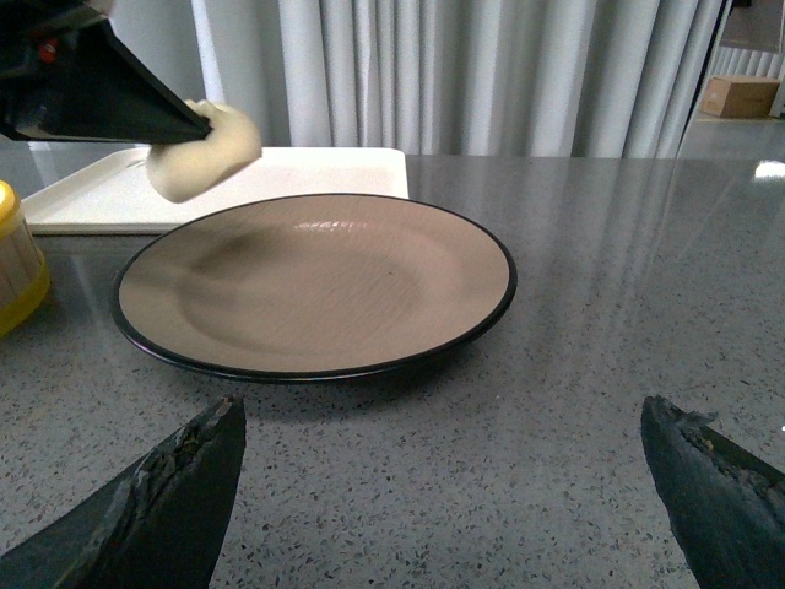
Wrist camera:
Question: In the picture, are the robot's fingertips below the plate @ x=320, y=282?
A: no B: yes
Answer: B

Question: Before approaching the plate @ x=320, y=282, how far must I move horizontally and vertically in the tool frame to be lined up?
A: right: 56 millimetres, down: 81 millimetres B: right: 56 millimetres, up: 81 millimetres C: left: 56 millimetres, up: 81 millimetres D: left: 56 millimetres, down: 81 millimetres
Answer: D

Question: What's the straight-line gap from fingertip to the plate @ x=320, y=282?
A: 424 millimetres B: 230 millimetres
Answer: B

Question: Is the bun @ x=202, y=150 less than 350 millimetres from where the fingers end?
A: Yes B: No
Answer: A

